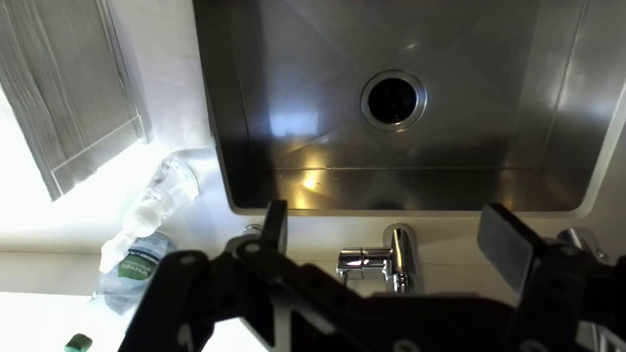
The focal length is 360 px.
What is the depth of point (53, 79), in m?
0.40
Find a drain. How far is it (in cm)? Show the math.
Location: (394, 93)
Endpoints: (361, 100), (425, 100)
Span in the image = 425 - 361 = 64 px
Actual span: about 11.6 cm
Distance = focal length * actual span / span in the image = 360 * 11.6 / 64 = 65.2 cm
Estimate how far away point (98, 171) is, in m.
0.47
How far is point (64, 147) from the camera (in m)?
0.41
